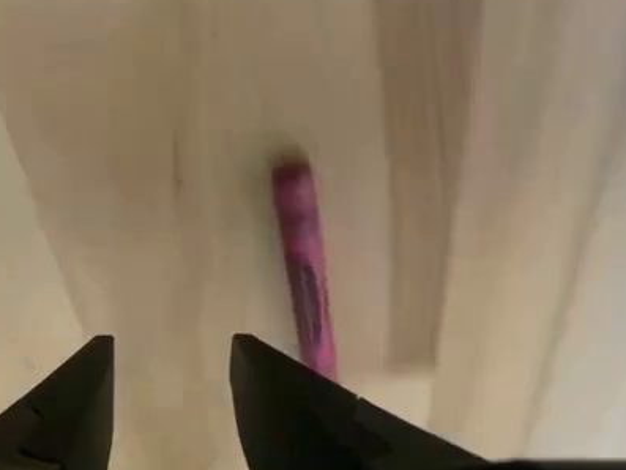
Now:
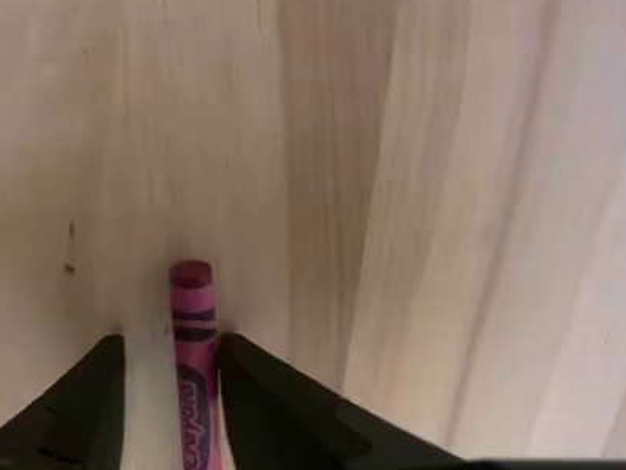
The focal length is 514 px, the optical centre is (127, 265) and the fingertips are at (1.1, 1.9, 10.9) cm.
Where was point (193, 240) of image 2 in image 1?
[289, 141]
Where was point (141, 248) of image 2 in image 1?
[240, 153]
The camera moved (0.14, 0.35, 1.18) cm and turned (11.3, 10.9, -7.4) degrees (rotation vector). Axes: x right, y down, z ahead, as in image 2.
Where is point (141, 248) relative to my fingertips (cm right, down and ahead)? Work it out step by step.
In image 1: (240, 153)
Lens distortion: small
Corrected for the turn = (240, 153) rotated by (-11.3, -10.9, 7.4) degrees = (146, 266)
Parallax in y = 266 − 248 = 18 px
Pixels from centre = 266 − 265 = 1 px
Depth = (focal length × move down − pixels from centre × move ahead) / parallax = (514 × 0.35 − 1 × 1.18) / 18 = (179.9 − 1.18) / 18 = 178.72 / 18 = 9.9 cm
Right of the camera = (x − centre x) × depth / focal length = (141 − 127) × 9.9 / 514 = 0.3 cm
Down from the camera = (y − centre y) × depth / focal length = (248 − 265) × 9.9 / 514 = -0.3 cm
From the fingertips = (right, down, depth) − fingertips = (0.3, -0.3, 9.9) − (1.1, 1.9, 10.9) = (-0.8, -2.2, -1.0) cm
Would the fingertips close on that exact spot? no
